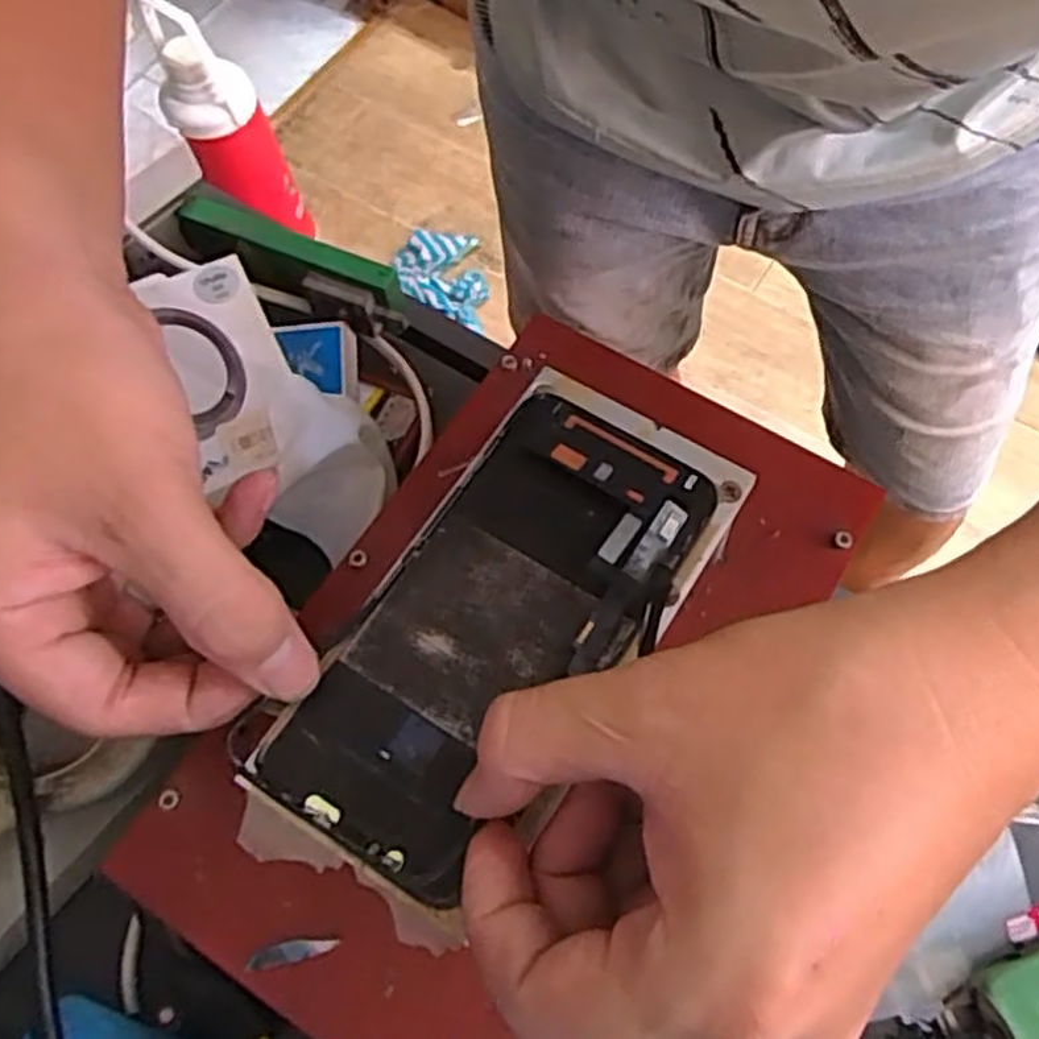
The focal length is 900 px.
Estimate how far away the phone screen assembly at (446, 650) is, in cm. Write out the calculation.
Endpoints: (642, 441), (341, 849)
True span ≈ 14.7 cm
Span in the image = √((642 - 341)² + (849 - 441)²) = 507 px
Depth = focal length × true span / span in the image = 900 × 14.7 / 507 = 26.1 cm
